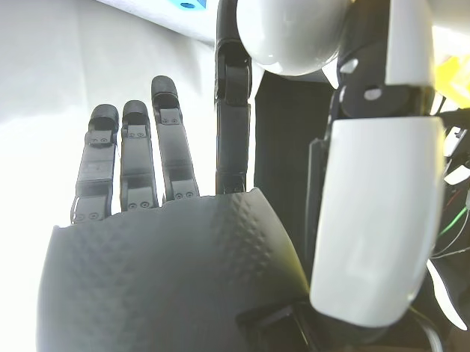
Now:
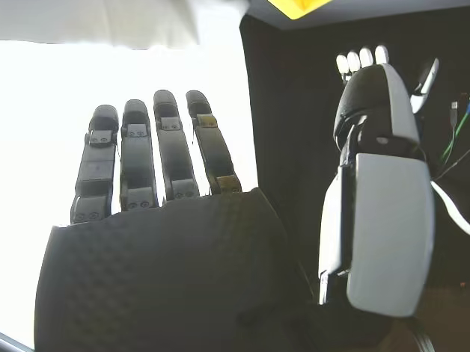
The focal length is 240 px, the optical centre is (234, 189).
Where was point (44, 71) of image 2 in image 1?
out of view
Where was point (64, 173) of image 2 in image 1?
out of view
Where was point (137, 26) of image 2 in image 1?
[116, 83]
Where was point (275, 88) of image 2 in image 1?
[278, 142]
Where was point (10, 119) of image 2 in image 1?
out of view
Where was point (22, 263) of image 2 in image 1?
out of view
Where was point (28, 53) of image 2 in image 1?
out of view
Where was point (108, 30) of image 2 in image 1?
[74, 90]
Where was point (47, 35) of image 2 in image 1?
out of view
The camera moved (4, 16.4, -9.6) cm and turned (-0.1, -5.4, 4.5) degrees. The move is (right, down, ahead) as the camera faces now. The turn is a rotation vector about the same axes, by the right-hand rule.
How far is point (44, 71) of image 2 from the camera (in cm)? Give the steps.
In image 1: out of view, so can't triangulate
Estimated depth ≈ 33.6 cm
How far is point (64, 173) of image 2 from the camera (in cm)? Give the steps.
In image 1: out of view, so can't triangulate
Estimated depth ≈ 36.9 cm
